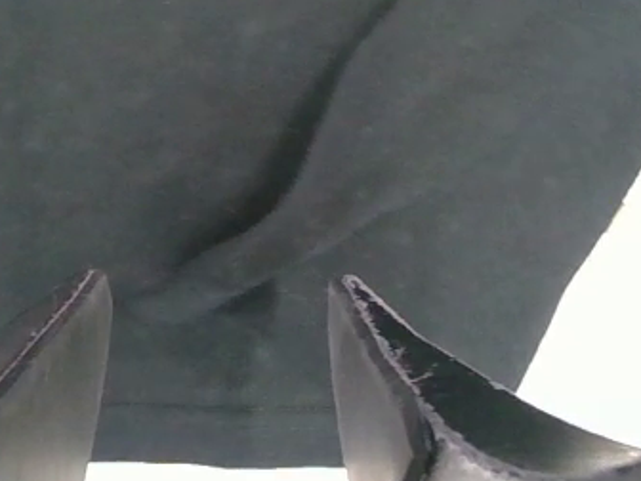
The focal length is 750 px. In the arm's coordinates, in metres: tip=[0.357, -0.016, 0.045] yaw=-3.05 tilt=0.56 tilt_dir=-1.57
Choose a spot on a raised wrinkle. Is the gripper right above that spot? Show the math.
Raised wrinkle: pixel (266, 216)
Going straight down, the gripper lands at: (214, 224)
Gap right in the picture ~ 0.012 m
Gap up in the picture ~ 0.002 m
Picture right, in the arm's axes = (cos(yaw), sin(yaw)) = (cos(-3.05), sin(-3.05)) = (-0.996, -0.091)
Picture up, in the arm's axes = (-sin(yaw), cos(yaw)) = (0.091, -0.996)
Move = gap right * picture right + gap up * picture up = 0.012 * (-0.996, -0.091) + 0.002 * (0.091, -0.996) = (-0.012, -0.003) m
New position = tip + move = (0.357, -0.016) + (-0.012, -0.003) = (0.345, -0.019) m
Distance to move = sqrt((-0.012)**2 + (-0.003)**2) = 0.012 m
Lined up (within 0.02 m)? 0.012 < 0.02, so yes
